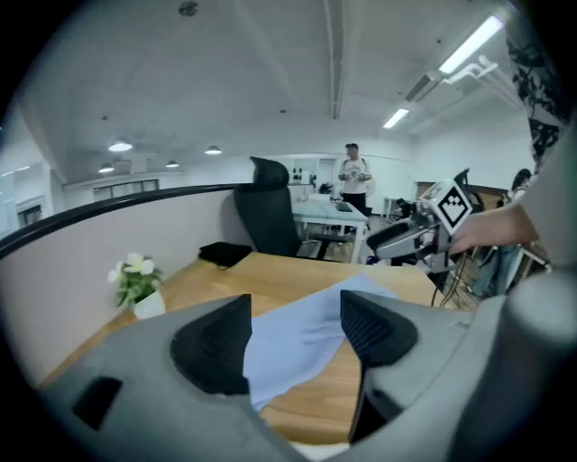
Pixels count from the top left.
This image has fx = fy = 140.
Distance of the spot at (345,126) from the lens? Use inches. around 146.7 inches
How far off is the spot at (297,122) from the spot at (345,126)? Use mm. around 1661 millimeters
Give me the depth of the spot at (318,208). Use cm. around 140.7 centimeters
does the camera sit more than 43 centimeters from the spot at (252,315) no
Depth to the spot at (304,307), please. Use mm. around 273 millimeters
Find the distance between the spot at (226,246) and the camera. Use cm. around 50.0 centimeters
